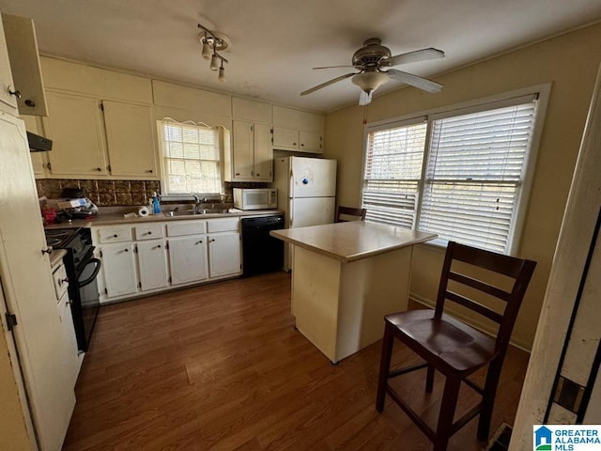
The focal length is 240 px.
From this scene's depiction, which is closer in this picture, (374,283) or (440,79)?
(374,283)

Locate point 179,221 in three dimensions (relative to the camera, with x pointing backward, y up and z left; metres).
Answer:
(-2.83, 0.05, 1.40)

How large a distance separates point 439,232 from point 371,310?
4.35ft

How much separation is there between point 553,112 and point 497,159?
0.45m

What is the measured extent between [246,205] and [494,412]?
3.10m

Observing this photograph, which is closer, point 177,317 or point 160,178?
point 177,317

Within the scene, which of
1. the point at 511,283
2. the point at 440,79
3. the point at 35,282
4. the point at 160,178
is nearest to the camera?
the point at 35,282

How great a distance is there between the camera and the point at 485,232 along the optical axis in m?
2.30

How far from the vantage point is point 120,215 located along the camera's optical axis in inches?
113

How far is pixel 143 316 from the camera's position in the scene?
7.95ft

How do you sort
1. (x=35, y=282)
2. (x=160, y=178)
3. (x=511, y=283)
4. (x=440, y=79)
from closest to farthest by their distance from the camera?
1. (x=35, y=282)
2. (x=511, y=283)
3. (x=440, y=79)
4. (x=160, y=178)

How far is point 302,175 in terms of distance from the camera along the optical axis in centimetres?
346

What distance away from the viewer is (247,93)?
3252 millimetres

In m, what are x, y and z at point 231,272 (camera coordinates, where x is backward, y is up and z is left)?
(-3.28, -0.62, 0.93)

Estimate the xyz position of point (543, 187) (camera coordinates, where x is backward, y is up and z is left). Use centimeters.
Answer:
(-195, 30, -194)

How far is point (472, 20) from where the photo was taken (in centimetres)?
169

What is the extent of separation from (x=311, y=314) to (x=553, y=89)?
8.38 ft

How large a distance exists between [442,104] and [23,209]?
326 centimetres

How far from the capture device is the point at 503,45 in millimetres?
1979

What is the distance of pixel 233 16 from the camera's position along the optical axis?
1730 millimetres

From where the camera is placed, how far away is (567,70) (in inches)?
70.5

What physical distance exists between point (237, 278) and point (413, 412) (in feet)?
8.31

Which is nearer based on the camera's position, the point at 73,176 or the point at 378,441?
the point at 378,441
